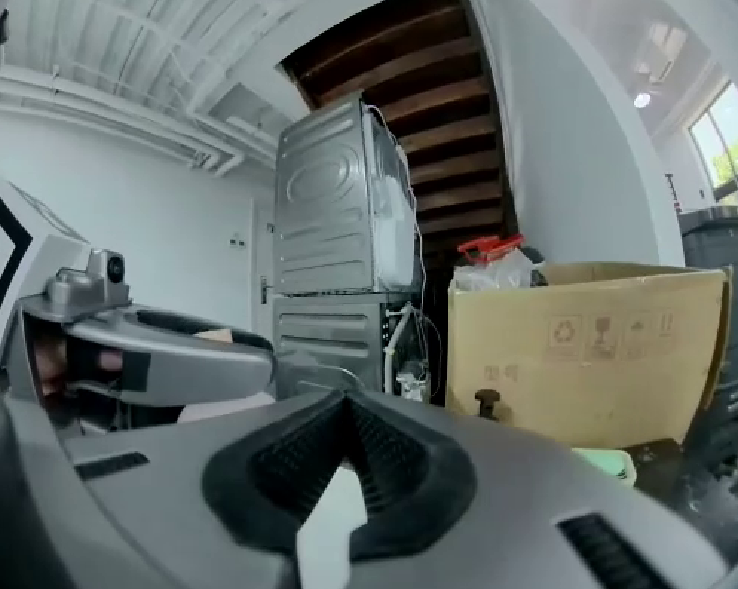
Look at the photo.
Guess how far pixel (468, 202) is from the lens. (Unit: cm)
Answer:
178.9cm
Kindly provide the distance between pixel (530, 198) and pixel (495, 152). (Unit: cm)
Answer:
44.7cm
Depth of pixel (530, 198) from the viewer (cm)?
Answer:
142.8cm
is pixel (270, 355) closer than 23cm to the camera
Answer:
Yes
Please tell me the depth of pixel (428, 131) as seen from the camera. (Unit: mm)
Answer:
1441mm
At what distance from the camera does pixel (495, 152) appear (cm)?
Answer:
145.5cm
